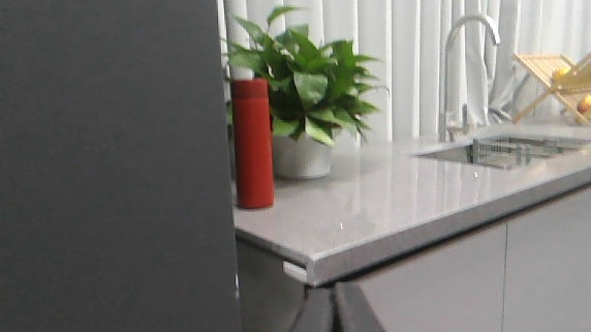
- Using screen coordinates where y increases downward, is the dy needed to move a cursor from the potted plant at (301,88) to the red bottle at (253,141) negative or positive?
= positive
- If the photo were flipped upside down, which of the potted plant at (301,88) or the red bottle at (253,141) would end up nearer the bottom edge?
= the potted plant
